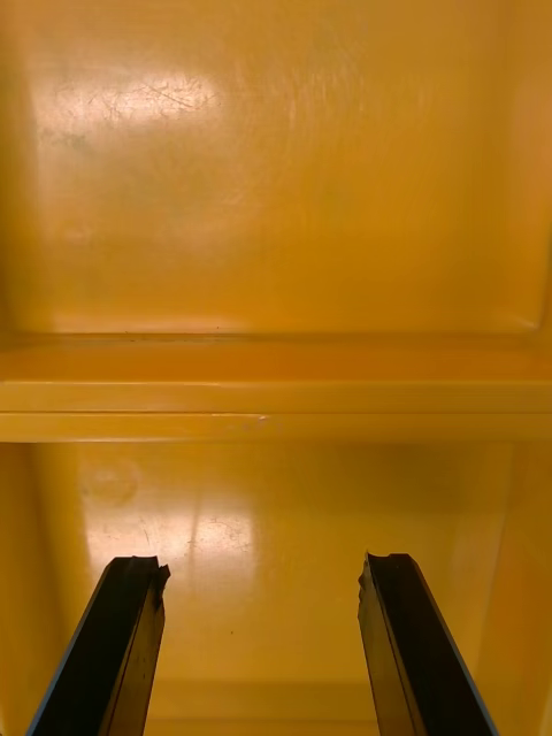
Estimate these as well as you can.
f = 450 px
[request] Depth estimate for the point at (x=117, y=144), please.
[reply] Its depth is about 9.0 inches.
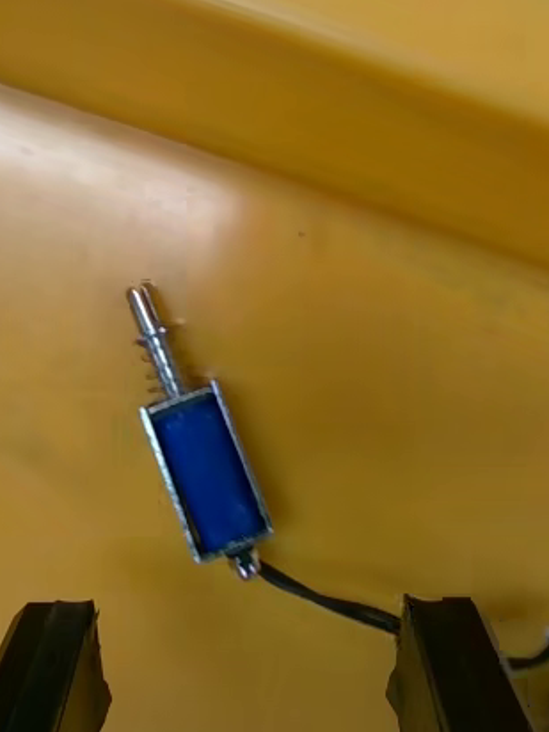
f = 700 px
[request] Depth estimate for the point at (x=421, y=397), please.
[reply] Its depth is about 5.7 inches.
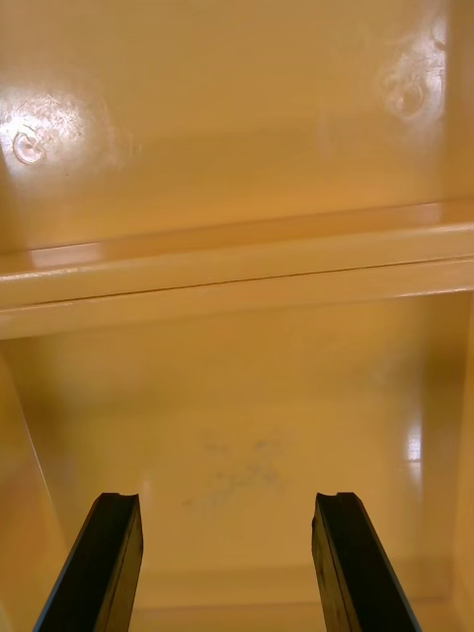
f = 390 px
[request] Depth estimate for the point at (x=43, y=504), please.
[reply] Its depth is about 11.3 inches.
